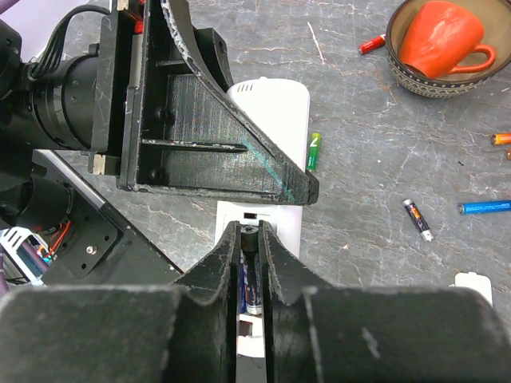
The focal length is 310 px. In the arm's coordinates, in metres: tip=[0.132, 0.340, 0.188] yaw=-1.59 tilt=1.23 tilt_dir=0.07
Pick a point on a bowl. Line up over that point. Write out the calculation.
Bowl: pixel (442, 87)
Spot straight below the gripper: (249, 230)
Error right in the image ≈ 0.149 m
Error up in the image ≈ 0.145 m
Image right, in the arm's axes = (cos(yaw), sin(yaw)) = (cos(-1.59), sin(-1.59)) = (-0.019, -1.000)
Image up, in the arm's axes = (-sin(yaw), cos(yaw)) = (1.000, -0.019)
Move = error right · image right + error up · image up = 0.149 · (-0.019, -1.000) + 0.145 · (1.000, -0.019) = (0.142, -0.152) m
Goal = tip + move = (0.132, 0.340) + (0.142, -0.152) = (0.274, 0.188) m
Distance to move = √(0.142² + (-0.152)²) = 0.208 m
Already lined up (within 0.02 m)? 0.208 ≥ 0.02, so no
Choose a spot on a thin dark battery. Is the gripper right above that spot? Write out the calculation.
Thin dark battery: pixel (419, 223)
Spot straight below the gripper: (249, 230)
Error right in the image ≈ 0.123 m
Error up in the image ≈ 0.034 m
Image right, in the arm's axes = (cos(yaw), sin(yaw)) = (cos(-1.59), sin(-1.59)) = (-0.019, -1.000)
Image up, in the arm's axes = (-sin(yaw), cos(yaw)) = (1.000, -0.019)
Move = error right · image right + error up · image up = 0.123 · (-0.019, -1.000) + 0.034 · (1.000, -0.019) = (0.032, -0.124) m
Goal = tip + move = (0.132, 0.340) + (0.032, -0.124) = (0.164, 0.216) m
Distance to move = √(0.032² + (-0.124)²) = 0.128 m
Lined up (within 0.02 m)? 0.128 ≥ 0.02, so no
